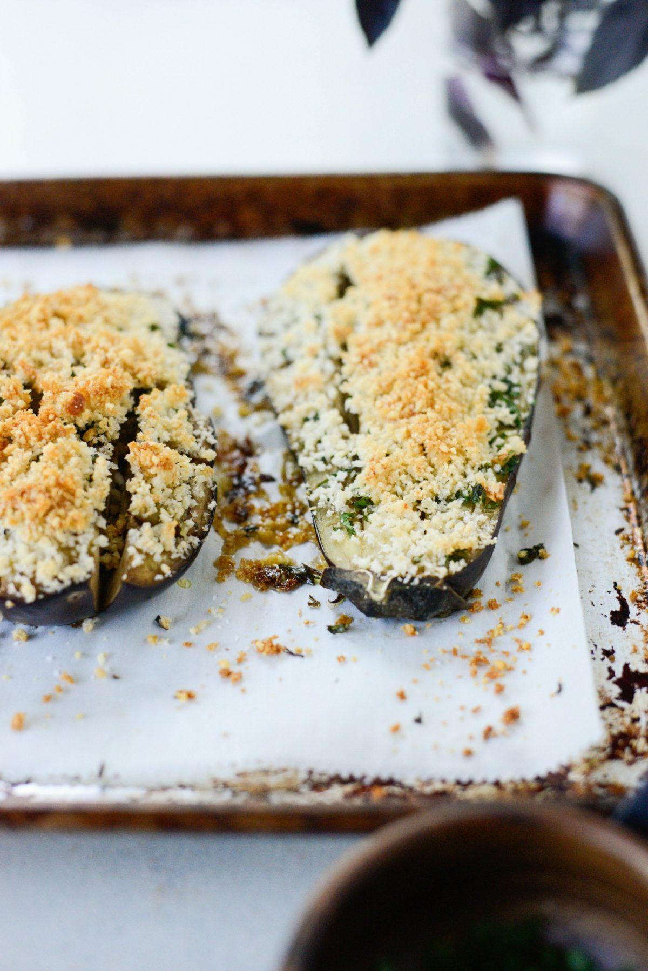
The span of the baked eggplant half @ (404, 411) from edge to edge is 8.6 cm.
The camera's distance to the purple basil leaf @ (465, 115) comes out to 58.2 cm.
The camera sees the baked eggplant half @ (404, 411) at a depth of 43.9 cm.
